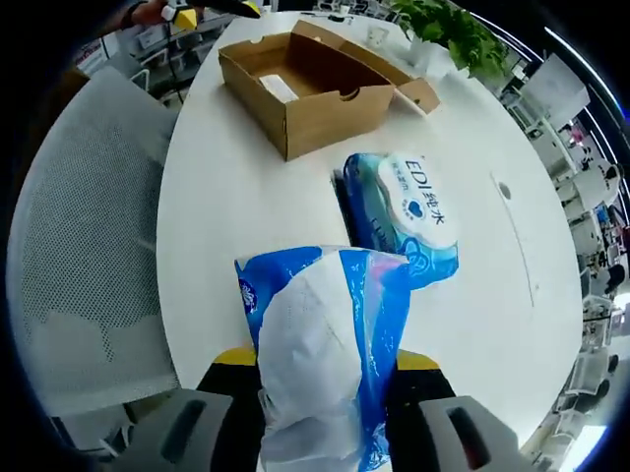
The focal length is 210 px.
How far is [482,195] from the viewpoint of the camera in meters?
0.28

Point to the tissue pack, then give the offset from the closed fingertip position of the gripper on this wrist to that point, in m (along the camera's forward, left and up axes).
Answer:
[320, 364], offset (-0.060, 0.013, 0.015)

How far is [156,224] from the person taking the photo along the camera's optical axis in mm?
200

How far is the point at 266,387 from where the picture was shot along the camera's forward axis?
0.211 feet

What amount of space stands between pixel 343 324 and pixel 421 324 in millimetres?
174

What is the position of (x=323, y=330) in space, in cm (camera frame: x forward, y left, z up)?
(7.4, 0.1, -2.9)

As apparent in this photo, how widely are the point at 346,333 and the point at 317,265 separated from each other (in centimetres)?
3.1

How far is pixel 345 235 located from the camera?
0.22 m

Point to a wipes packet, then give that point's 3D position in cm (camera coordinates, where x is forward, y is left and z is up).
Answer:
(404, 221), at (15.8, -6.3, 2.6)

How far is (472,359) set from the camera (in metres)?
0.20

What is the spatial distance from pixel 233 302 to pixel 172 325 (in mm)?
82

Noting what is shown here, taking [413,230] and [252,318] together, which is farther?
[413,230]

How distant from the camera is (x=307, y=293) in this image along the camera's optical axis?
82 millimetres

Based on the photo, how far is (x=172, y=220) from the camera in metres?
0.20

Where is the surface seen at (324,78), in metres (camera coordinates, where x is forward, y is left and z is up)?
(0.273, 0.003, 0.315)

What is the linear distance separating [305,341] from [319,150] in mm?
243

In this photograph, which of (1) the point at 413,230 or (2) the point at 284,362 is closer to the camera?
(2) the point at 284,362

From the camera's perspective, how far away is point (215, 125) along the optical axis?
24.2 centimetres

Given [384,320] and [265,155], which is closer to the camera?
[384,320]
